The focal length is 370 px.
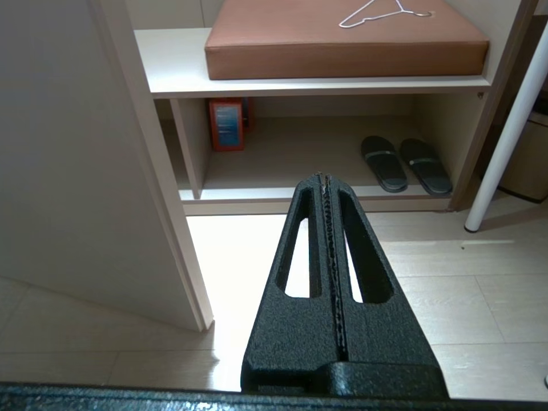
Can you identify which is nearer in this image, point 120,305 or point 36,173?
point 36,173

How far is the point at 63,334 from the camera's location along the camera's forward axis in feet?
2.949

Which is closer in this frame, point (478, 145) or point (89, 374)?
point (89, 374)

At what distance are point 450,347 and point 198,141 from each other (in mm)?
885

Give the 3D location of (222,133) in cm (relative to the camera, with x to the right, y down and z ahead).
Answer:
(-17.9, -24.8, 127.8)

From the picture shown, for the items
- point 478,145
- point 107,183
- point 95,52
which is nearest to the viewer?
point 95,52

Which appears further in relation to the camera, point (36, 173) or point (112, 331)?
point (112, 331)

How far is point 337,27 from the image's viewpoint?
923 mm

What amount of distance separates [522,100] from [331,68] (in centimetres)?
43.6

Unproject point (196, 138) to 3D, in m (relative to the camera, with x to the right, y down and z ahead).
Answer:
(-0.236, -0.203, 1.123)

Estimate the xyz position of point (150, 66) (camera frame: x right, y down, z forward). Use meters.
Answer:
(-0.339, -0.384, 1.023)

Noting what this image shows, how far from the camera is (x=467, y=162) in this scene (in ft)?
3.320

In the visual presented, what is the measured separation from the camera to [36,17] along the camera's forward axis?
43.5cm

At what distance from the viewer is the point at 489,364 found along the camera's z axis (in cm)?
76.0

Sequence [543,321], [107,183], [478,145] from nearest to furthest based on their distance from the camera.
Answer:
[107,183] → [543,321] → [478,145]

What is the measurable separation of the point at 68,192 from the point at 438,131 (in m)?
1.056

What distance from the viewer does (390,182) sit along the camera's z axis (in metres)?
1.126

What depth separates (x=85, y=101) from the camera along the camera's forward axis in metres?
0.499

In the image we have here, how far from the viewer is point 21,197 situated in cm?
71.8

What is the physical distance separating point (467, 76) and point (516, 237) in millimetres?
474

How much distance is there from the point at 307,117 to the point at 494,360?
1.010 m

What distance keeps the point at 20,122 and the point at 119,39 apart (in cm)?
24.7

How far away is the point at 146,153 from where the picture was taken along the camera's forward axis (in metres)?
0.542
